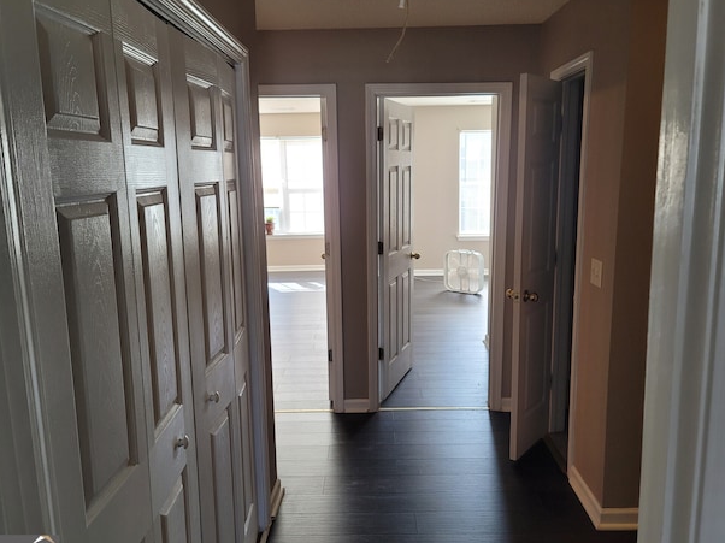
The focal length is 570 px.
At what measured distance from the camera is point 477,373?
4.42 meters

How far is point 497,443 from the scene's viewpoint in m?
3.35

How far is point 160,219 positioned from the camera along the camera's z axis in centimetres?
134

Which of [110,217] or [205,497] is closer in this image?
[110,217]

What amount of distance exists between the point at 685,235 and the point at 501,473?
2.65 m

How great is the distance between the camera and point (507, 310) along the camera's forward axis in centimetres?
371

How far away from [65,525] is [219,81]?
145 cm

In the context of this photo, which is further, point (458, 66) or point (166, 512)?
point (458, 66)

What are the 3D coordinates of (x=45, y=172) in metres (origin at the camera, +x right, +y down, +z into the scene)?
(-0.45, -0.14, 0.82)

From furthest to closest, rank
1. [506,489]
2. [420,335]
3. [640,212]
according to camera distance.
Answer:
[420,335]
[506,489]
[640,212]

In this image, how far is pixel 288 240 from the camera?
8988 millimetres

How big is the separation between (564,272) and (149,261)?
2592 millimetres

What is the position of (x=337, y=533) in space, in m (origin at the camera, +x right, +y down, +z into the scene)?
(-0.11, 1.17, 2.54)

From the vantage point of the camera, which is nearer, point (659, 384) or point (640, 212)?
point (659, 384)

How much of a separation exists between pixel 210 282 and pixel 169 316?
360mm

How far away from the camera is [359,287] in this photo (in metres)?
3.69

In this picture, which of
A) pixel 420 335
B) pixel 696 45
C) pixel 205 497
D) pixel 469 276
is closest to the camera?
pixel 696 45

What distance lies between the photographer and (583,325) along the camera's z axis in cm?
274

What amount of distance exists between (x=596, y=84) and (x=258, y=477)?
2.26 metres

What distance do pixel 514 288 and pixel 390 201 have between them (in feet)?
3.81

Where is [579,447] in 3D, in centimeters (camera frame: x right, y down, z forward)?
(107, 87, 283)

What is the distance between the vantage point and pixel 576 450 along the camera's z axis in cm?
288

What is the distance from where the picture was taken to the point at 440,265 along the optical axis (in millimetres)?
8516
